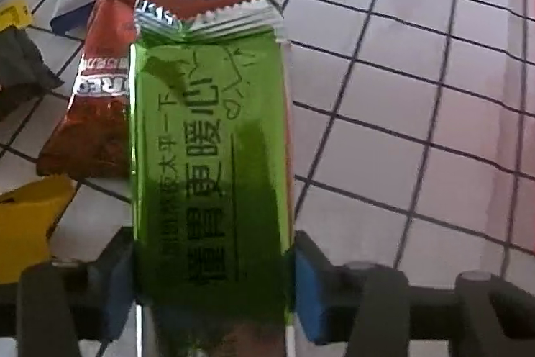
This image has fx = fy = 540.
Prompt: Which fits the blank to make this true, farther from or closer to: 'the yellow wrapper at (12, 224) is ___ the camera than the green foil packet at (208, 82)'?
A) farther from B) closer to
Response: A) farther from

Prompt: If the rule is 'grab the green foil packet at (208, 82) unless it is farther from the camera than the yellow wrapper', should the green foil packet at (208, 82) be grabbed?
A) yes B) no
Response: A) yes

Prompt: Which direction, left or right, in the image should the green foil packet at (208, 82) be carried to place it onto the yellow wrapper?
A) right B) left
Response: B) left

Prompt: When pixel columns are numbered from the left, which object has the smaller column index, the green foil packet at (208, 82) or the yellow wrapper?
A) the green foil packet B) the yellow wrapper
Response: B) the yellow wrapper

